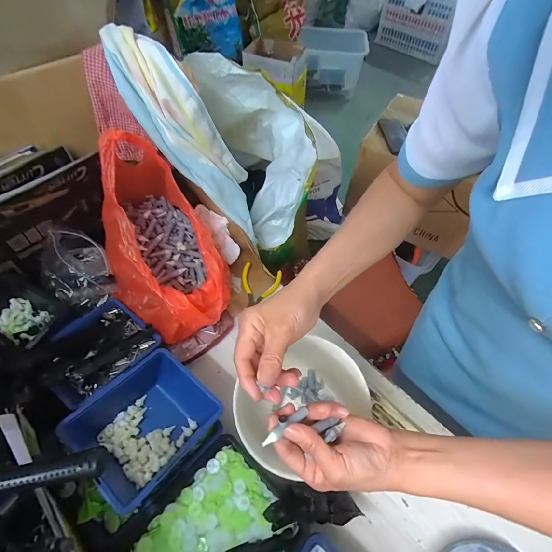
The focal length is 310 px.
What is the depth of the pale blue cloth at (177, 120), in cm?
48.3
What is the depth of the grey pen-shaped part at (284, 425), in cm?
27.4
